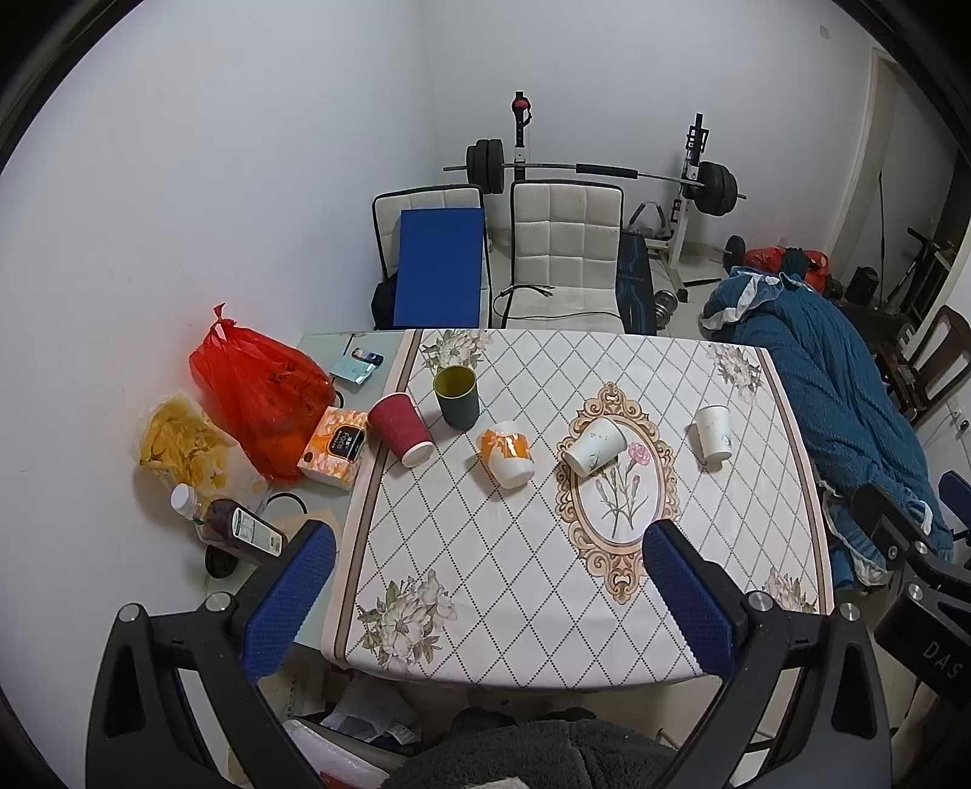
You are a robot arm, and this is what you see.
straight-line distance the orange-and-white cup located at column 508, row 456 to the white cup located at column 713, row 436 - 36.3 cm
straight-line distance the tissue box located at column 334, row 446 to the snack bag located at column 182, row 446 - 26.8 cm
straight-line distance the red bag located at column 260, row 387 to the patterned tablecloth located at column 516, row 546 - 49.9 cm
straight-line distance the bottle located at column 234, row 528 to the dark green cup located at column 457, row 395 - 42.4 cm
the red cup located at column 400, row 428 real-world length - 12.8 cm
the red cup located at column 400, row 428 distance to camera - 60.4 cm
